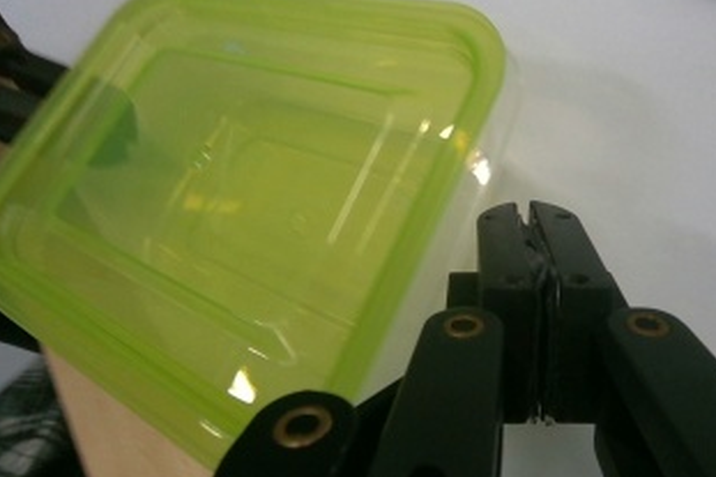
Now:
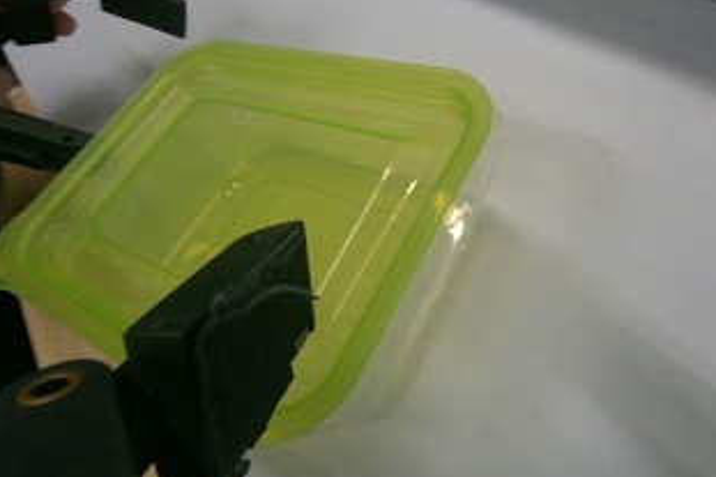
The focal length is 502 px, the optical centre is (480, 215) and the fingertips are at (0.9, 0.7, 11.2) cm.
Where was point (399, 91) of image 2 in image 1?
[393, 29]
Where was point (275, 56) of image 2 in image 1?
out of view
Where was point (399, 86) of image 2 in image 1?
[393, 23]
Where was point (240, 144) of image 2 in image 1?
[214, 94]
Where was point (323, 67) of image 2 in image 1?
[300, 2]
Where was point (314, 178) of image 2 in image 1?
[302, 133]
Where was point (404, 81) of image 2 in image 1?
[398, 17]
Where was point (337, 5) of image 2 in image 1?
out of view
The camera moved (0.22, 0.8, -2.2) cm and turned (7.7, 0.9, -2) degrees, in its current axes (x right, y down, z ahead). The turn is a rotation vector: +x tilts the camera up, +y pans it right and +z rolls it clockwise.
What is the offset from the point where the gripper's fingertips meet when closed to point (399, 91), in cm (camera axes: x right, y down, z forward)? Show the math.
In image 1: (393, 29)
Lens distortion: small
Without the rotation = (393, 29) rotated by (-7.7, -0.9, 2) degrees = (394, 99)
Shift in y = 99 - 91 = 8 px, too small to triangulate
Depth by eye ~ 18.4 cm
Right of the camera = (x - centre x) * depth / focal length = (399 - 480) * 18.4 / 502 = -3.0 cm
Down from the camera = (y - centre y) * depth / focal length = (91 - 215) * 18.4 / 502 = -4.5 cm
Offset = (right, down, depth) - fingertips = (-3.0, -4.5, 18.4) - (0.9, 0.7, 11.2) = (-3.9, -5.2, 7.2) cm
Between the fingers? no
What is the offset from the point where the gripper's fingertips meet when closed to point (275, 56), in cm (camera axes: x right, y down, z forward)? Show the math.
In image 1: out of view, so can't triangulate
Depth by eye ~ 19.6 cm
Right of the camera = (x - centre x) * depth / focal length = (275 - 480) * 19.6 / 502 = -8.0 cm
Down from the camera = (y - centre y) * depth / focal length = (56 - 215) * 19.6 / 502 = -6.2 cm
Offset = (right, down, depth) - fingertips = (-8.0, -6.2, 19.6) - (0.9, 0.7, 11.2) = (-8.9, -6.9, 8.4) cm
Between the fingers? no
